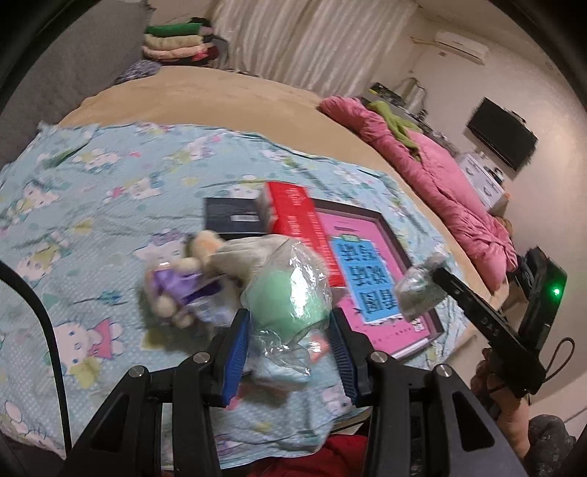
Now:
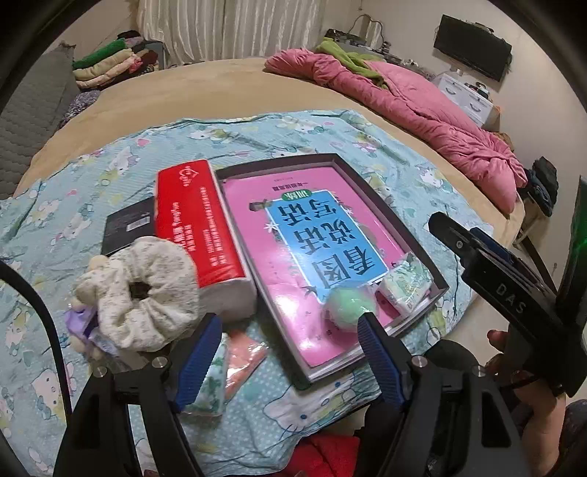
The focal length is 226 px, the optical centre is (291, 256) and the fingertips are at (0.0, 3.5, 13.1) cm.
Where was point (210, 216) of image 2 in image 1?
[322, 237]
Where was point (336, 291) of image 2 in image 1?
[374, 316]
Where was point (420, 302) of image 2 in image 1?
[422, 339]
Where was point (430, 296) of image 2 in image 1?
[428, 337]
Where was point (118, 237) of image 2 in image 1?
[225, 222]
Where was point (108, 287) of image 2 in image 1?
[262, 265]
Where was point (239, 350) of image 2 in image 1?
[314, 343]
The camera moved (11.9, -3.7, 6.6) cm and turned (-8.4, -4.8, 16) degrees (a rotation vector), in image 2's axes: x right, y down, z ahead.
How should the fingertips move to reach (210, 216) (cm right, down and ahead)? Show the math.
In image 1: (322, 237)
Lens distortion: small
Corrected for the turn = (322, 237) rotated by (8.4, 4.8, -16) degrees = (331, 192)
Shift in x = 331 - 210 = 121 px
Pixels from centre = 331 - 291 = 40 px
Depth = (focal length * move right - pixels from centre * move ahead) / shift = (226 * 11.9 - 40 * 6.6) / 121 = (2689.4 - 264) / 121 = 2425.4 / 121 = 20.0 cm
Right of the camera ≈ -7.6 cm
Down from the camera ≈ -3.8 cm
From the fingertips = (right, down, depth) - fingertips = (-7.6, -3.8, 20.0) - (0.0, 3.5, 13.1) = (-7.6, -7.3, 6.9) cm
Between the fingers? no
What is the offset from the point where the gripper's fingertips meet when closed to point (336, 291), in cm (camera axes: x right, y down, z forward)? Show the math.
In image 1: (374, 316)
Lens distortion: too large to triangulate
Estimated depth ≈ 22.4 cm
Right of the camera = (x - centre x) * depth / focal length = (336 - 291) * 22.4 / 226 = 4.5 cm
Down from the camera = (y - centre y) * depth / focal length = (291 - 256) * 22.4 / 226 = 3.5 cm
From the fingertips = (right, down, depth) - fingertips = (4.5, 3.5, 22.4) - (0.0, 3.5, 13.1) = (4.5, 0.0, 9.3) cm
Between the fingers? no
